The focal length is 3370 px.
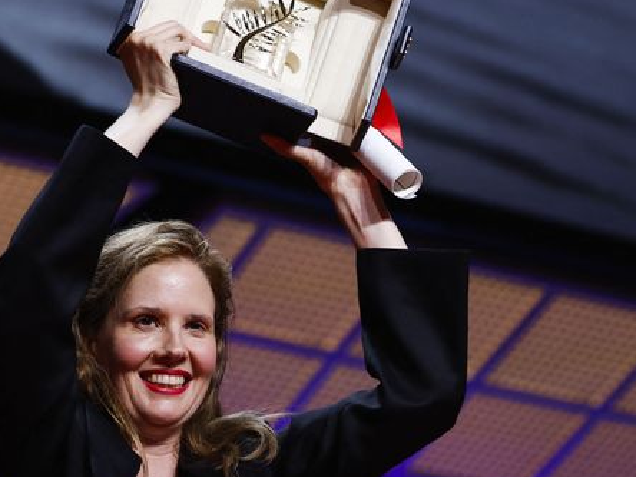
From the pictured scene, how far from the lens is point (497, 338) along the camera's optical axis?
30.9 ft

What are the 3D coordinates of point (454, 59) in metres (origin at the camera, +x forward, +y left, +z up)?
(9.10, -0.37, 0.48)

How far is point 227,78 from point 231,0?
13.7 inches

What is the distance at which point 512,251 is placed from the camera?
8.98 meters

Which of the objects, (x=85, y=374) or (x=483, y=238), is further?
(x=483, y=238)

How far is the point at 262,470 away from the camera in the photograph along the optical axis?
4.01m

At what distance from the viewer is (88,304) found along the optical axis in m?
4.03

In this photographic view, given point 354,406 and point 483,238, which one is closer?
point 354,406

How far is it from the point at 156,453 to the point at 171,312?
0.56 ft

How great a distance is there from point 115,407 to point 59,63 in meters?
4.18

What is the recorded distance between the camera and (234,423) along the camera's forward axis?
4.08 meters

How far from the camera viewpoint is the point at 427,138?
8.91 metres

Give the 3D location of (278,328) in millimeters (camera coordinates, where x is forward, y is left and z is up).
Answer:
(9030, 106, -242)

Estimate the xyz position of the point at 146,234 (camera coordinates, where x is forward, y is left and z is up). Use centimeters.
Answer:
(404, 21, 1)

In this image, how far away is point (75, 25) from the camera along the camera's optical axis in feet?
26.7

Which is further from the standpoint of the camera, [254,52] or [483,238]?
[483,238]

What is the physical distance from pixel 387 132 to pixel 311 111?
217mm

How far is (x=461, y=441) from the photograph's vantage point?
9.81 metres

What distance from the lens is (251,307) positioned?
8880 millimetres

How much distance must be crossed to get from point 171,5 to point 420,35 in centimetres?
492

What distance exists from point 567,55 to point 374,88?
5.43 m
